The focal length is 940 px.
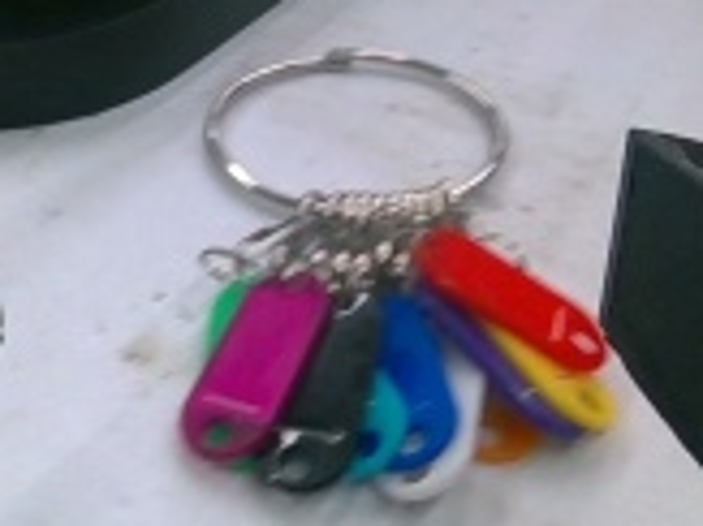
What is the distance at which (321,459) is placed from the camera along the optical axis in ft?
0.606

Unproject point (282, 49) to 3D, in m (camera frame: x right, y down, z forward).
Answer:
(-0.024, -0.074, 0.321)

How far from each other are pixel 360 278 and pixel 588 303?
0.059 metres

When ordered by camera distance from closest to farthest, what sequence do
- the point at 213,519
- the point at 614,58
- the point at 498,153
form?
the point at 213,519 < the point at 498,153 < the point at 614,58

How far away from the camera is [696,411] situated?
3.82 inches

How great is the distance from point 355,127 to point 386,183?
2.9 cm

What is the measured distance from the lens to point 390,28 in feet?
1.104

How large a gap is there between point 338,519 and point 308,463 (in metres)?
0.012

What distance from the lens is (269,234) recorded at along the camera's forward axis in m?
0.232

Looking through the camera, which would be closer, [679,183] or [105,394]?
[679,183]

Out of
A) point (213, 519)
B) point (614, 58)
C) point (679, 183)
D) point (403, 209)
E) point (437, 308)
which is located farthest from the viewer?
point (614, 58)

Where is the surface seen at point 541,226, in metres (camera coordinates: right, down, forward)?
(0.049, -0.010, 0.256)

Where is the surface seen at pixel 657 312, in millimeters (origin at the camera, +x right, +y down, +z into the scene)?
(31, 5, 103)

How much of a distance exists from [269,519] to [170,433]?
0.095 ft

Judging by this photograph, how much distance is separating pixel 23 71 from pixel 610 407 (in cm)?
18.2

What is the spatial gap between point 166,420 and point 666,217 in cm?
12.8

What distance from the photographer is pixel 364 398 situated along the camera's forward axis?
0.628 feet

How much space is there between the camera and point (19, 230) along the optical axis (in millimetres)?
242

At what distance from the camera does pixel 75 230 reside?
243 millimetres

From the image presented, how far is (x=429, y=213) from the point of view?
0.797ft

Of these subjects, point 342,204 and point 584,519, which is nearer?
point 584,519

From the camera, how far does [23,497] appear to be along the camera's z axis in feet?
0.600

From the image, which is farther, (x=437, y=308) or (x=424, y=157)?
(x=424, y=157)
